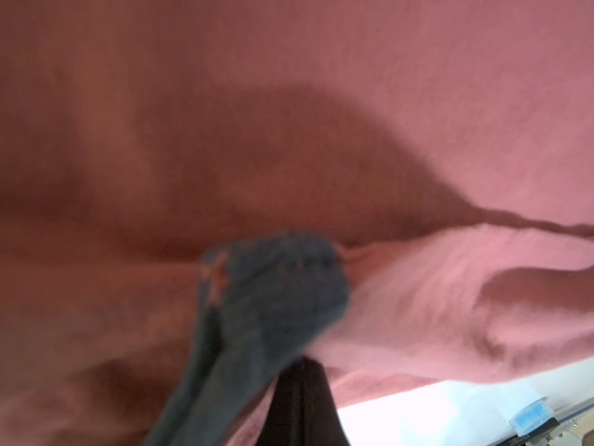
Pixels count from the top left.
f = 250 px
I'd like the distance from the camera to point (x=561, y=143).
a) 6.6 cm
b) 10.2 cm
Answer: a)
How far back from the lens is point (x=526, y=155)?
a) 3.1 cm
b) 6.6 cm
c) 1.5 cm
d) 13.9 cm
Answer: b)
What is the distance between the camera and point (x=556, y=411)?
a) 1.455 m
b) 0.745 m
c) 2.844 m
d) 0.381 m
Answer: d)
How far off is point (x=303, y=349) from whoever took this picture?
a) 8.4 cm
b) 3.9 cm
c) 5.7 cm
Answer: a)
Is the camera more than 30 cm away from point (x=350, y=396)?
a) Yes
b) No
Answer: b)
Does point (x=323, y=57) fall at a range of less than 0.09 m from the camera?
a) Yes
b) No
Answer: a)
